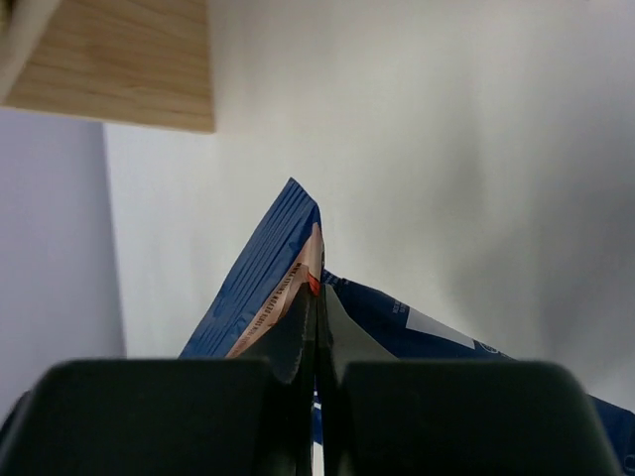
In this picture, how far from the camera is the spot at pixel x=365, y=181 (mm)? Leave out the unit.

311

Based on this photo, what's the distance between the spot at pixel x=97, y=77 and the spot at pixel x=365, y=181 (mm)? Leave out the unit.

277

Which has the larger depth value, the spot at pixel x=431, y=259 or the spot at pixel x=584, y=298?

spot at pixel x=431, y=259

For this image, determine the depth of the spot at pixel x=121, y=109. Report lengths in mm. Leave out the unit.

385

I want the one farther from the camera, the spot at pixel x=105, y=111 or the spot at pixel x=7, y=338.

spot at pixel x=7, y=338

